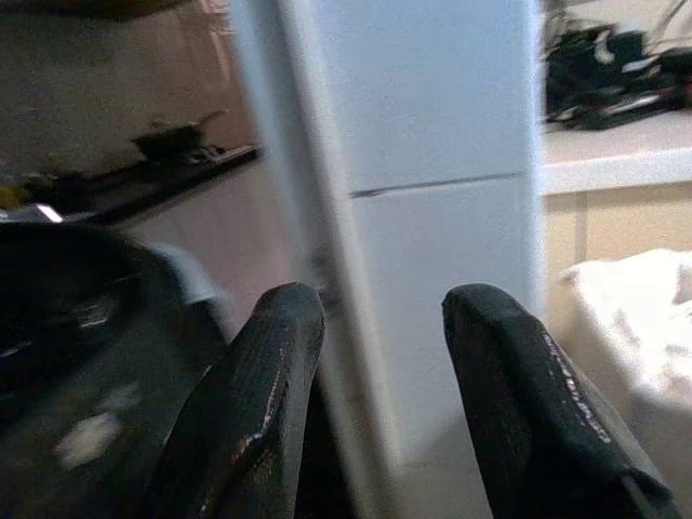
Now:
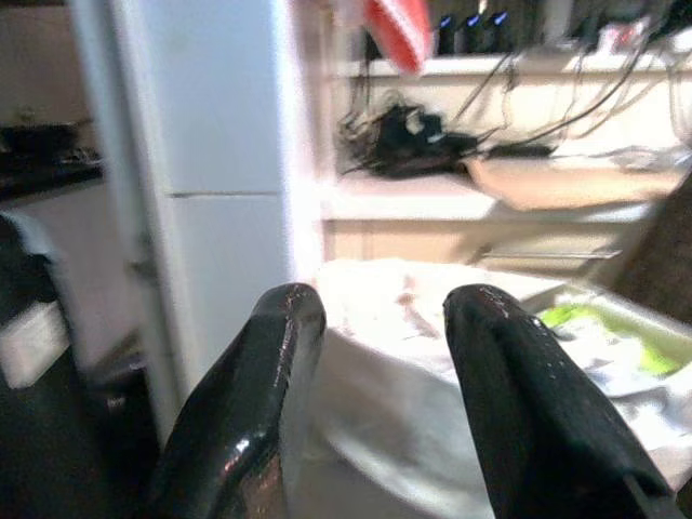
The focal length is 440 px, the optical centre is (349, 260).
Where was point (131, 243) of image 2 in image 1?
[303, 264]
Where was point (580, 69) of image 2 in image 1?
out of view
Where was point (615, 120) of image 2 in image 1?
out of view
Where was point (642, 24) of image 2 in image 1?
out of view
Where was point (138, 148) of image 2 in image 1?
[308, 134]
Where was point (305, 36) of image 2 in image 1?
out of view
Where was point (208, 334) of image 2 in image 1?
[404, 371]
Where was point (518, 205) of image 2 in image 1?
out of view
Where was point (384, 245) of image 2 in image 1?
[602, 222]
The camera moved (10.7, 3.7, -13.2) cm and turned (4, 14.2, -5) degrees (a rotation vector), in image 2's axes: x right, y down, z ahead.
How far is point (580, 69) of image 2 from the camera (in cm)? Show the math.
In image 1: out of view, so can't triangulate
Estimated depth ≈ 95.3 cm
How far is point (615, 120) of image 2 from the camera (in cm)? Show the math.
In image 1: out of view, so can't triangulate
Estimated depth ≈ 98.8 cm
